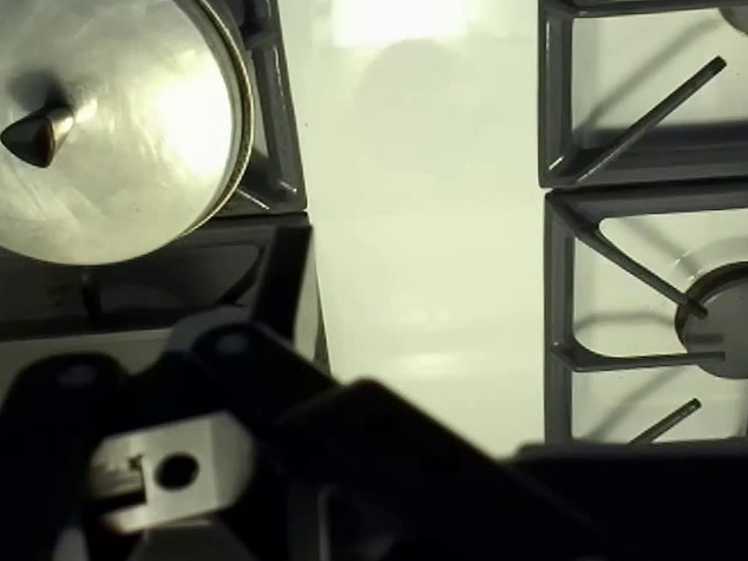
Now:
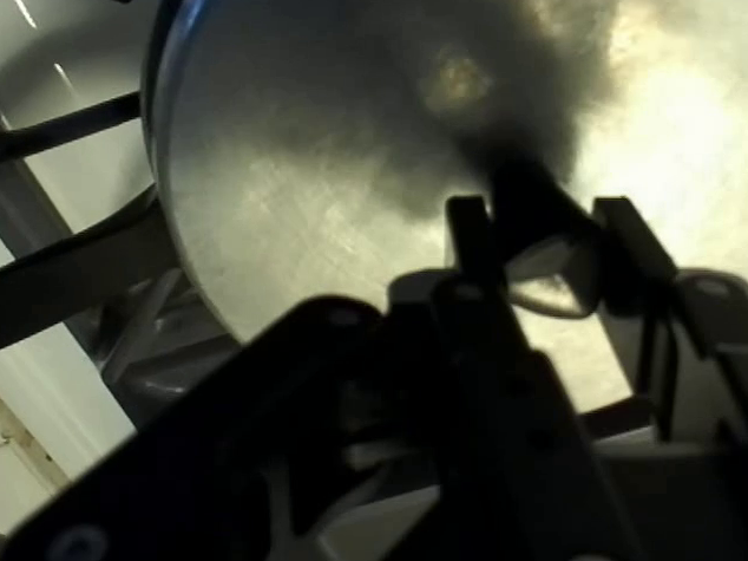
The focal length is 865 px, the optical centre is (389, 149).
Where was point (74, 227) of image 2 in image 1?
out of view
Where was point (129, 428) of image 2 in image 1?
out of view
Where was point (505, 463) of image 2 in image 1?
on the gripper
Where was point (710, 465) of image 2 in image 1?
on the gripper
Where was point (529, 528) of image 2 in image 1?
on the gripper
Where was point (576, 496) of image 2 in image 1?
on the gripper
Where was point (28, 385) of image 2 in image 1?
out of view
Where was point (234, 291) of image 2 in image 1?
out of view
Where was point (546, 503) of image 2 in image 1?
on the gripper
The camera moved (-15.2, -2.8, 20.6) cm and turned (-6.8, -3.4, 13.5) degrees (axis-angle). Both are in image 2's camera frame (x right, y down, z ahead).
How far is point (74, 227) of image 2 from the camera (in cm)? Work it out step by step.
Match in image 1: out of view, so can't triangulate
Estimated depth ≈ 32.8 cm
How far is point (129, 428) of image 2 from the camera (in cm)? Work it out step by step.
Match in image 1: out of view, so can't triangulate
Estimated depth ≈ 36.7 cm
